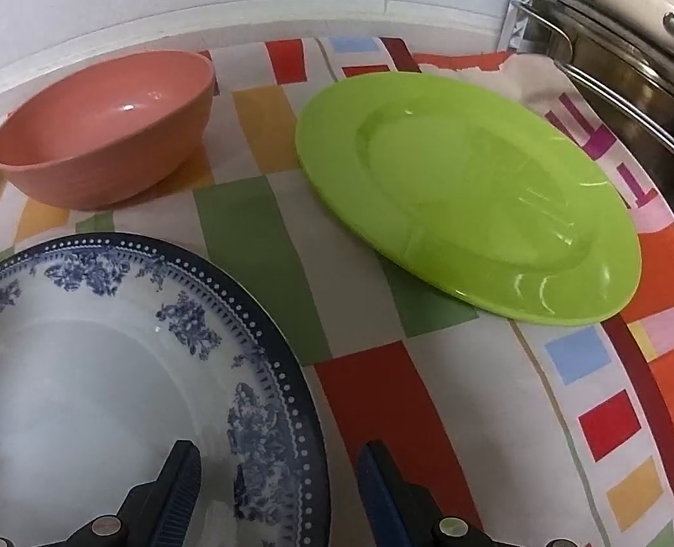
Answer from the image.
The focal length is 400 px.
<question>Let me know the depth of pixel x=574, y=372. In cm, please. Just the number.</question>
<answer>15.8</answer>
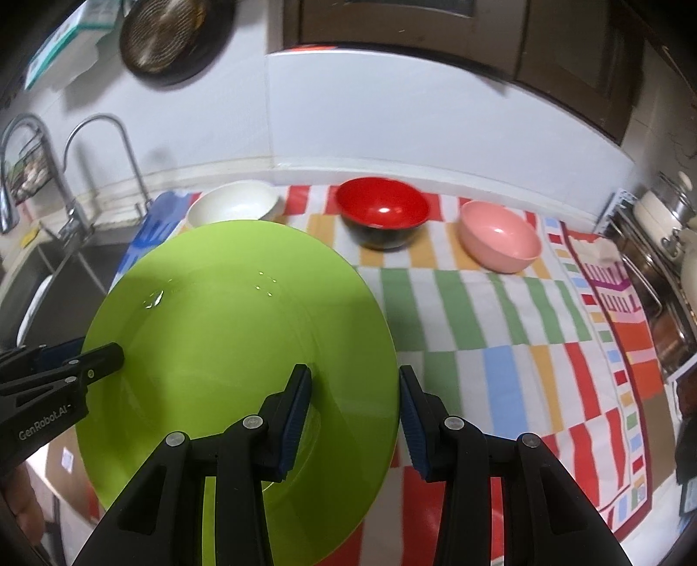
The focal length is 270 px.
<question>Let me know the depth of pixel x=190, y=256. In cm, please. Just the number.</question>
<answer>16.3</answer>
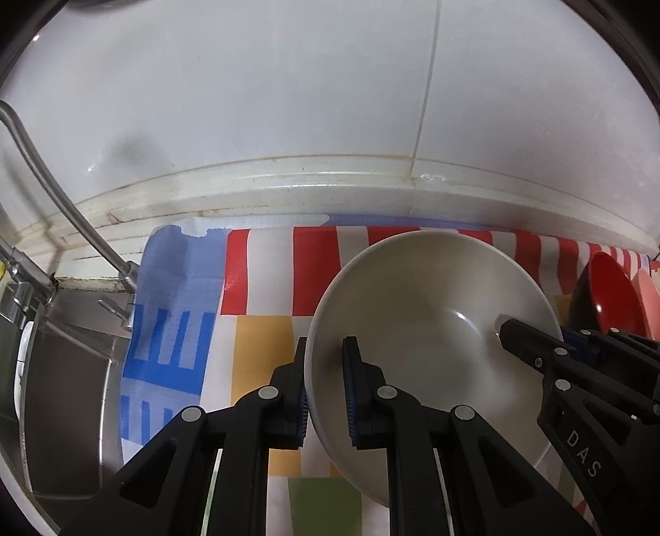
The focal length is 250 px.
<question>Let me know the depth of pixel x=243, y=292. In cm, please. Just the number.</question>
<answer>17.7</answer>
